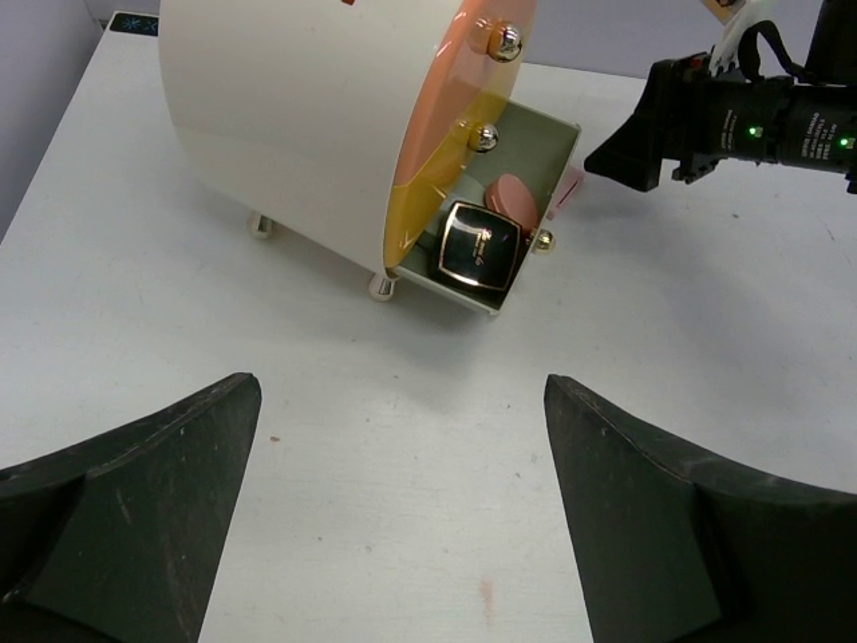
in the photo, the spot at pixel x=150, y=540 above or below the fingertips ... below
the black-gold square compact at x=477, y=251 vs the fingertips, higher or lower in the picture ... higher
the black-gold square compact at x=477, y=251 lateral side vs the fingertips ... right
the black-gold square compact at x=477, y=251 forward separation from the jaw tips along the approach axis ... 22.7 centimetres
